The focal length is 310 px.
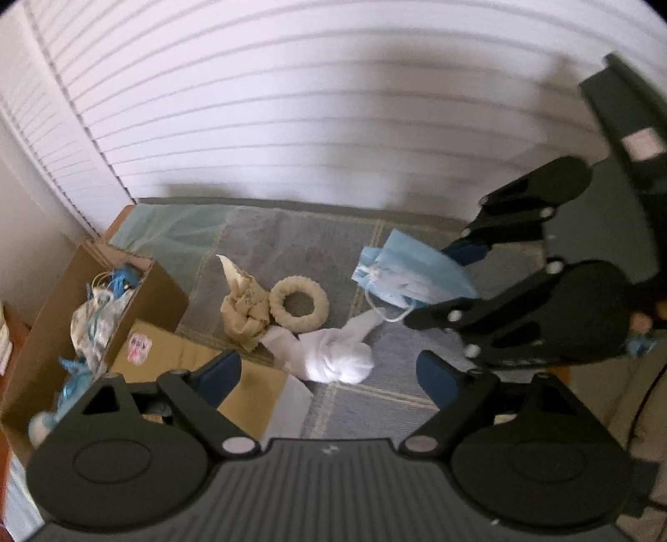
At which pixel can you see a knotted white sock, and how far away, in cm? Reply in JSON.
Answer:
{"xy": [333, 359], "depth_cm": 18.2}

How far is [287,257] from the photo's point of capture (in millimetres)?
270

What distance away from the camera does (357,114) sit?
220mm

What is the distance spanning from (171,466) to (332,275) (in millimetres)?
213

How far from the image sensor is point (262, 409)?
149 mm

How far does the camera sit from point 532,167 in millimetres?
200

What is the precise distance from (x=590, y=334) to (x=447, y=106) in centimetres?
17.9

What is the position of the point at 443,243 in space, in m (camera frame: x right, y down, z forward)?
(0.098, -0.032, 0.255)

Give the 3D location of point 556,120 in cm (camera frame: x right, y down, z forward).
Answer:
(16.4, -11.6, 15.7)

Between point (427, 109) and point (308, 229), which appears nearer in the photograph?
point (427, 109)

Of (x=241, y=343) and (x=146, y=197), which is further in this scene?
(x=146, y=197)

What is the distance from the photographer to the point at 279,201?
0.337m

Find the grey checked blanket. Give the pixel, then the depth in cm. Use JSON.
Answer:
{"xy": [366, 400], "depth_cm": 19.8}

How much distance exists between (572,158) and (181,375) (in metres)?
0.230

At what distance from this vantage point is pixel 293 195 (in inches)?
12.78

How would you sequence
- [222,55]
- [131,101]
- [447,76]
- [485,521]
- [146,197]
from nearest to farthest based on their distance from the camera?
1. [485,521]
2. [447,76]
3. [222,55]
4. [131,101]
5. [146,197]

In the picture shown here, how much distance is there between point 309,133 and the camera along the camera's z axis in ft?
0.818

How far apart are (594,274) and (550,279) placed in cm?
2.4

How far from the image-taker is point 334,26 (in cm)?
16.0
